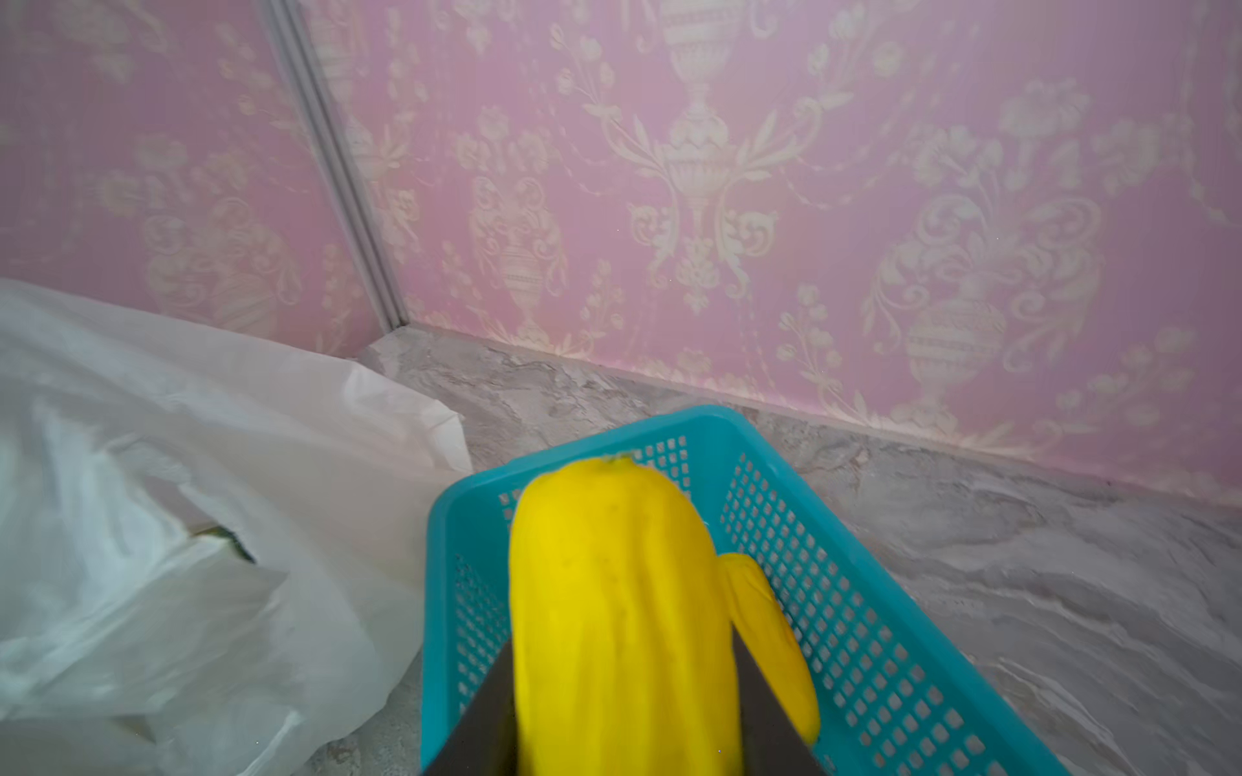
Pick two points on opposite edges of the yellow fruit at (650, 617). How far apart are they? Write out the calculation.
Actual size: about 4.0 cm
Edge pixels: (512, 625), (729, 614)
Apparent size = sqrt((729 - 512)^2 + (625 - 614)^2) = 217 px
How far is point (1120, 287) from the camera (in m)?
0.38
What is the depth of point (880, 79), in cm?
38.8
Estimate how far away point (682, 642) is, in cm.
7.3
